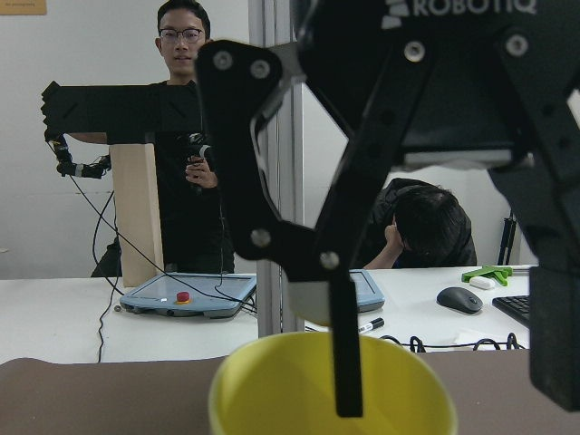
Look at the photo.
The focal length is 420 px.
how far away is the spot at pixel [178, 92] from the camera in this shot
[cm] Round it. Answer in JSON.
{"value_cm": 109}

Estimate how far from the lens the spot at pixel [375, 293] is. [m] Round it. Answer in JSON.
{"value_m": 1.01}

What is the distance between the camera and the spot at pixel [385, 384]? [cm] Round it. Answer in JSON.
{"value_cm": 15}

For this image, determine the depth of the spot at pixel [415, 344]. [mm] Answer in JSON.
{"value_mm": 768}

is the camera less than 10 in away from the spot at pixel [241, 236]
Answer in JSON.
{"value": true}

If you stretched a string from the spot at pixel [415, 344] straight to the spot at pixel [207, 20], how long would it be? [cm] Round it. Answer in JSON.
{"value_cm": 120}

